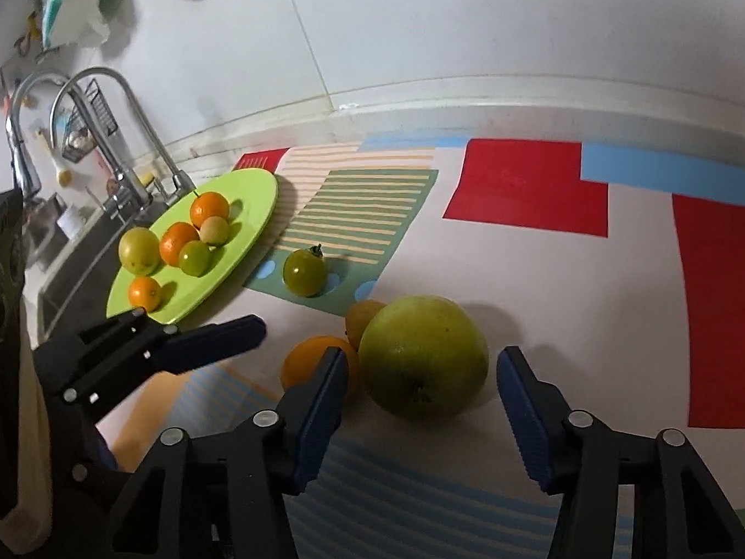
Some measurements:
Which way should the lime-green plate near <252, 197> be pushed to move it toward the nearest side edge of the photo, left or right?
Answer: left
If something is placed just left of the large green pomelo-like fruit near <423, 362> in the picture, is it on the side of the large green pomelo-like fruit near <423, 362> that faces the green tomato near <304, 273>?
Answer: yes
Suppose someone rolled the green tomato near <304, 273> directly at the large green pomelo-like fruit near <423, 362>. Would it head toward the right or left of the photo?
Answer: right
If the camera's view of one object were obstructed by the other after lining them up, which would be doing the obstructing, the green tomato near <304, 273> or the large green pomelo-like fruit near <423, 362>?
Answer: the large green pomelo-like fruit
